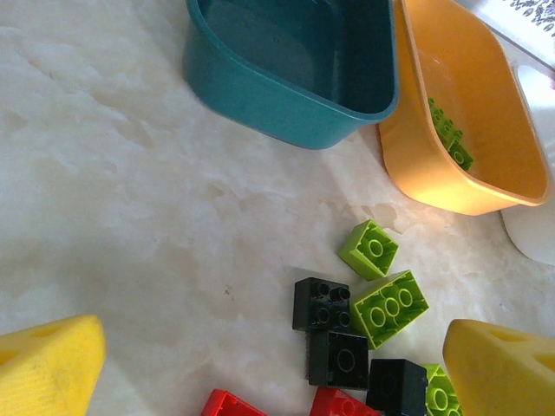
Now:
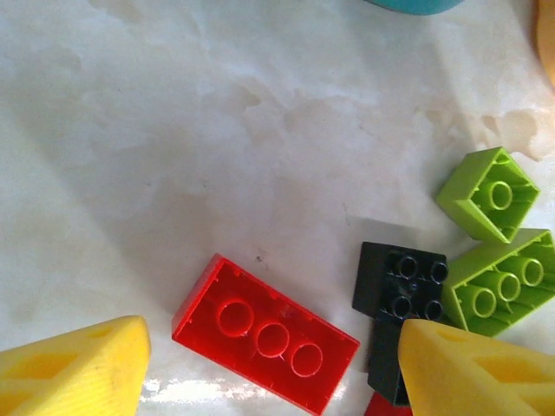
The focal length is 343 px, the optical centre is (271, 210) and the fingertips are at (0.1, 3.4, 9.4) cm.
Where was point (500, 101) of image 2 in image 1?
[371, 198]
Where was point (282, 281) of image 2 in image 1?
[243, 308]
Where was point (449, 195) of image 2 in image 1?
[345, 249]
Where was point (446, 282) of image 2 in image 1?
[350, 301]
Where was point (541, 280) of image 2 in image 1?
[412, 303]
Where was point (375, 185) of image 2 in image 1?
[300, 245]
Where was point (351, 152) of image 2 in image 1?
[282, 225]
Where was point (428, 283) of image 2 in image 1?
[339, 302]
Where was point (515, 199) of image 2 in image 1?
[386, 251]
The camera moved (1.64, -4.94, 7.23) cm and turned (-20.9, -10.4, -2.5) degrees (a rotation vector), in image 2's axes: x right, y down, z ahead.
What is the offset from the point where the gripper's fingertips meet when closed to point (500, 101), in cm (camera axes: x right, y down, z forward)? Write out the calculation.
Match in image 1: (371, 198)
Lens distortion: too large to triangulate
Estimated depth ≈ 18.3 cm
Right of the camera ≈ 12.4 cm
Down from the camera ≈ -5.9 cm
Offset = (right, down, depth) − fingertips = (12.4, -5.9, 18.3) − (0.1, 3.4, 9.4) = (12.3, -9.3, 8.9) cm
Is that point where the fingertips would close? no
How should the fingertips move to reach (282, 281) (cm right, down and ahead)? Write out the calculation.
Match in image 1: (243, 308)
Lens distortion: small
With the camera's turn undone = (243, 308) rotated by (20.9, 10.4, 2.5) degrees = (305, 180)
Shift in y = 180 − 281 = -101 px
Pixels from centre = 180 − 210 = -30 px
Depth = (focal length × move down − pixels from centre × move ahead) ÷ shift = (343 × (-4.94) − (-30) × 7.23) ÷ (-101) = (-1694.42 − (-216.9)) ÷ (-101) = -1477.52 ÷ (-101) = 14.6 cm
Right of the camera = (x − centre x) × depth ÷ focal length = (282 − 271) × 14.6 ÷ 343 = 0.5 cm
Down from the camera = (y − centre y) × depth ÷ focal length = (281 − 210) × 14.6 ÷ 343 = 3.0 cm
Offset = (right, down, depth) − fingertips = (0.5, 3.0, 14.6) − (0.1, 3.4, 9.4) = (0.4, -0.4, 5.2) cm
Is that point where the fingertips would close? no
